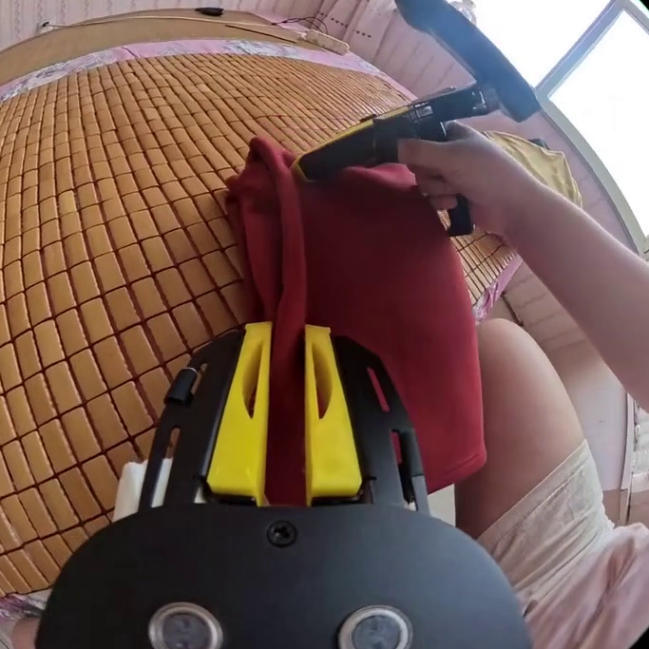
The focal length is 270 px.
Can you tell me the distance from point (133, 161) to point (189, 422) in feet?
1.158

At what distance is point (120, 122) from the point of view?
0.254 meters

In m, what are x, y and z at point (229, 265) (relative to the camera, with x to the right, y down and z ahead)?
(-0.092, -0.058, 0.245)

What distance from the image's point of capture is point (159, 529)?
0.040 m

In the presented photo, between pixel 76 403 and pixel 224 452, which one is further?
pixel 76 403

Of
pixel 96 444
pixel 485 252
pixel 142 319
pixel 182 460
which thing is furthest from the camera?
pixel 485 252

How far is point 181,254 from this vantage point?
0.749 feet

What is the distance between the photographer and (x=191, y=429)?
0.069 m

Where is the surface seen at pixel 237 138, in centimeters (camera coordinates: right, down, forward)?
(-12.3, -27.8, 32.7)

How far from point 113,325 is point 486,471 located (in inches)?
16.77

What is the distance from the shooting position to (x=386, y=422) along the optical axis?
0.080 metres

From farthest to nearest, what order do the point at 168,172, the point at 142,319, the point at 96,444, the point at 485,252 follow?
the point at 485,252
the point at 168,172
the point at 142,319
the point at 96,444

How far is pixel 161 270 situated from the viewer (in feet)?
0.704

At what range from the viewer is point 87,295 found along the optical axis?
0.174 metres

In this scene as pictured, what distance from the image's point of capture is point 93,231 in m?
0.194

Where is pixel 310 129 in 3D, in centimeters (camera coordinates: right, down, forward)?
(-1.6, -34.8, 40.5)

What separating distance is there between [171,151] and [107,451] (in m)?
0.353

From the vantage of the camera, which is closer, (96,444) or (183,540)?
(183,540)

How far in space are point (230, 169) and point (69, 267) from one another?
22.3 centimetres

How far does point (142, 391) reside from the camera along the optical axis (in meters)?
0.170

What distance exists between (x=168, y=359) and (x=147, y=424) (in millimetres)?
54

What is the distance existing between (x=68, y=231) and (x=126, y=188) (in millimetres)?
84

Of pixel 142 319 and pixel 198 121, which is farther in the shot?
pixel 198 121
